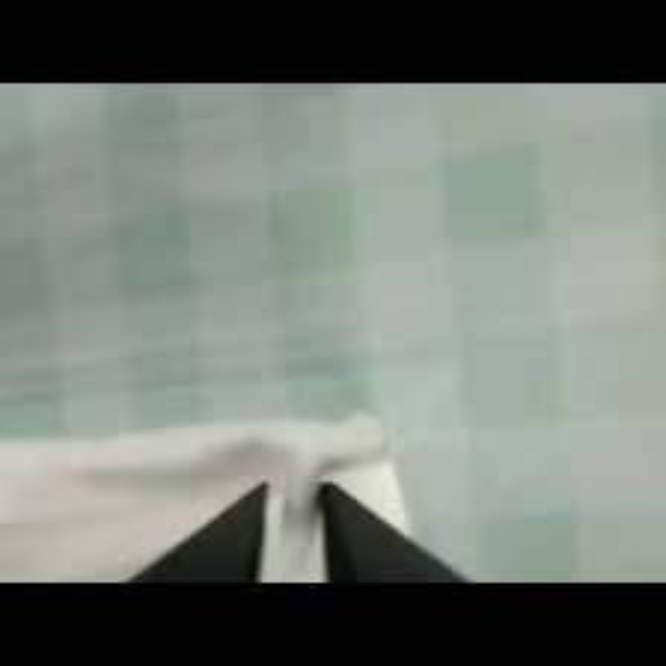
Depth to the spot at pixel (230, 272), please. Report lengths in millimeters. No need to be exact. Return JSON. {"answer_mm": 325}
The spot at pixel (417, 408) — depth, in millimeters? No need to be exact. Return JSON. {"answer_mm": 301}
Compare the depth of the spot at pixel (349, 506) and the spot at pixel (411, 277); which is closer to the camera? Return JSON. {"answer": "spot at pixel (349, 506)"}
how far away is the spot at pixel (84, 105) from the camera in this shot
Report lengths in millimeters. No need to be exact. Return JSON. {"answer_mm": 343}
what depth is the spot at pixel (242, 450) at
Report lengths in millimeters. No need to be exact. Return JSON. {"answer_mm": 310}
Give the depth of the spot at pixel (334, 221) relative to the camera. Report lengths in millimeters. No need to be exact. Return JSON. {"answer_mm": 311}
